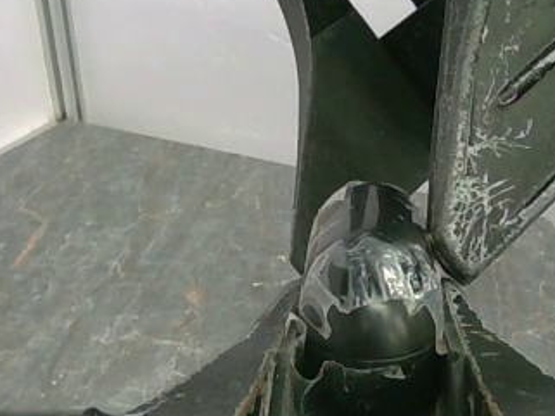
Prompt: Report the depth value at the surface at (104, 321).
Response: 58.3 centimetres

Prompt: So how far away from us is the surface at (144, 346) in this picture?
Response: 55.7 centimetres

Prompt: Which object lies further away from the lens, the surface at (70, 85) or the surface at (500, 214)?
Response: the surface at (70, 85)

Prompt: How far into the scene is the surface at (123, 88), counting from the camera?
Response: 93.0 centimetres

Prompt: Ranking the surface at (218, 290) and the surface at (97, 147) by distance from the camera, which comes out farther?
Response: the surface at (97, 147)

